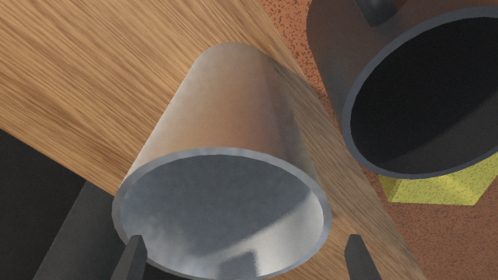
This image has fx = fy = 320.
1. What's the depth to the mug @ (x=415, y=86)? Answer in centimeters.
16.8 centimeters
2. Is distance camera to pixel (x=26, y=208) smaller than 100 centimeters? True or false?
True
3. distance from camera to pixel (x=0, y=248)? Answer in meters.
0.428 meters
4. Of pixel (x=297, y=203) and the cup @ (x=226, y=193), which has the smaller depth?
Pixel (x=297, y=203)
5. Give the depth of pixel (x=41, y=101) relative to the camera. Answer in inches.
8.3 inches
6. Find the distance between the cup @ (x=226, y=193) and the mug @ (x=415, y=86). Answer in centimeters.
11.5 centimeters
